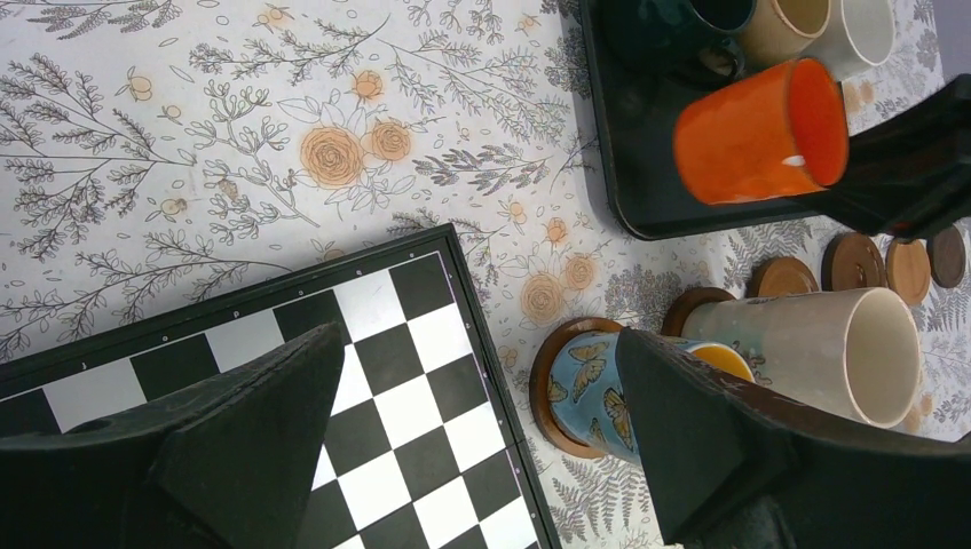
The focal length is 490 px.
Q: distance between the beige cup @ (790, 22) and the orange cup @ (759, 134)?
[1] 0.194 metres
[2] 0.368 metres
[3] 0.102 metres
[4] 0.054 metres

1

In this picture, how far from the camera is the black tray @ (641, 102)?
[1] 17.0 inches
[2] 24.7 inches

1

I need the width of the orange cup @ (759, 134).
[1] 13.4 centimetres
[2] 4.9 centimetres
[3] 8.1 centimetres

3

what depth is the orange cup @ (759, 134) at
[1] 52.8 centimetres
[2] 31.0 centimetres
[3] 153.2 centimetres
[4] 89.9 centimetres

2

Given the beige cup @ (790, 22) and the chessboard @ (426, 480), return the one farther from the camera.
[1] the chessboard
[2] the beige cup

2

